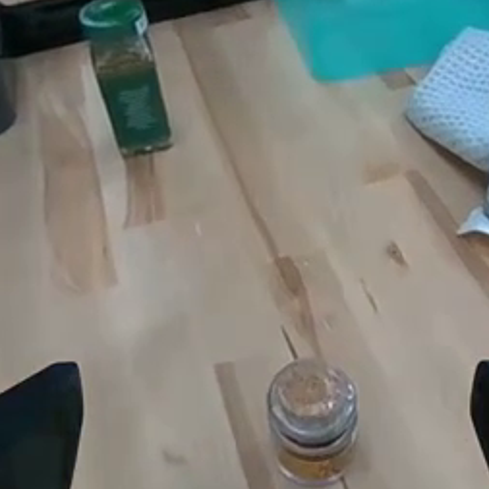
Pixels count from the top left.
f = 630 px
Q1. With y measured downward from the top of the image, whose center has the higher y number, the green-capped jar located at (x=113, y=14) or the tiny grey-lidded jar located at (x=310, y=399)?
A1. The tiny grey-lidded jar.

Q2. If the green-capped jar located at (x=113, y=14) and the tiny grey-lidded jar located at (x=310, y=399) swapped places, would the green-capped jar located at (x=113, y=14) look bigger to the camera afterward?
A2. Yes.

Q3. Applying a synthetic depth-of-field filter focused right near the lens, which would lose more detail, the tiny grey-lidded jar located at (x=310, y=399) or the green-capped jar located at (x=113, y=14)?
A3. The green-capped jar.

